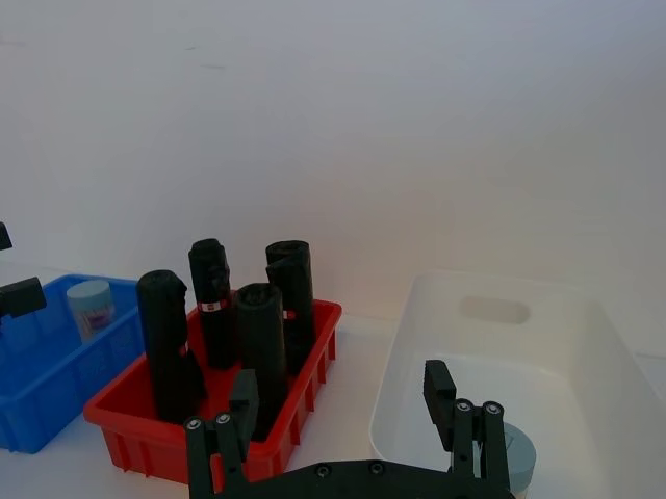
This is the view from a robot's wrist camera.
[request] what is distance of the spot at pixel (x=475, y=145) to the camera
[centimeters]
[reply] The spot at pixel (x=475, y=145) is at a depth of 48.8 centimeters.
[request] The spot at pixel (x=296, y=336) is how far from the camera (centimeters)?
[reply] The spot at pixel (x=296, y=336) has a depth from the camera of 46.1 centimeters.
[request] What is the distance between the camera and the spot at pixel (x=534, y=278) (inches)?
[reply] In camera coordinates, the spot at pixel (x=534, y=278) has a depth of 20.7 inches.
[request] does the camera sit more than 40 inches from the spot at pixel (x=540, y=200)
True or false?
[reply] False.
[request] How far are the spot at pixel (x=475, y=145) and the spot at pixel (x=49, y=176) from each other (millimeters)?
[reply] In the real scene, the spot at pixel (x=475, y=145) and the spot at pixel (x=49, y=176) are separated by 682 millimeters, point to point.
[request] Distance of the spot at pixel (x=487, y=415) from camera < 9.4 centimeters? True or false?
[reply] False.
